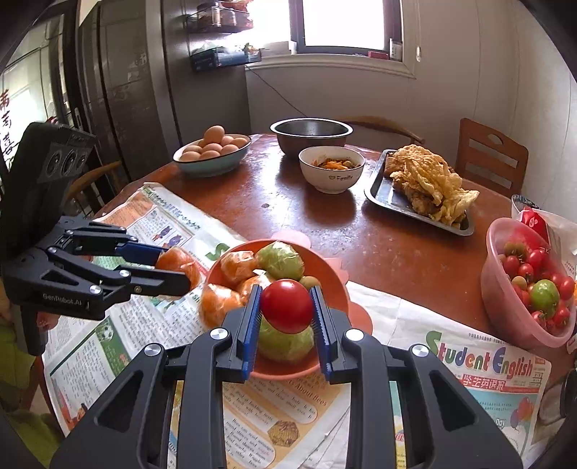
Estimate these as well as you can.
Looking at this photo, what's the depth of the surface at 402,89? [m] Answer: Estimated at 0.794 metres.
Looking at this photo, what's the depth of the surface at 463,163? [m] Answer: Estimated at 0.707 metres.
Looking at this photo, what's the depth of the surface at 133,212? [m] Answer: Estimated at 0.369 metres.
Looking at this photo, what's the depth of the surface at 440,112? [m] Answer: Estimated at 0.772 metres.
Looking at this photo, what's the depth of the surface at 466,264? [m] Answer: Estimated at 0.239 metres.
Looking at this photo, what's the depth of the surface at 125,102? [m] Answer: Estimated at 0.659 metres.
